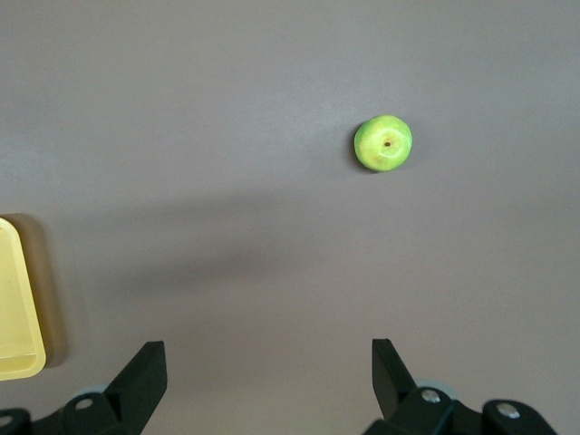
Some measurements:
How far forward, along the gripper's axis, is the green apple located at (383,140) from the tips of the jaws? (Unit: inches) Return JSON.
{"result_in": 13.6}
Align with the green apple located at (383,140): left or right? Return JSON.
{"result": "right"}
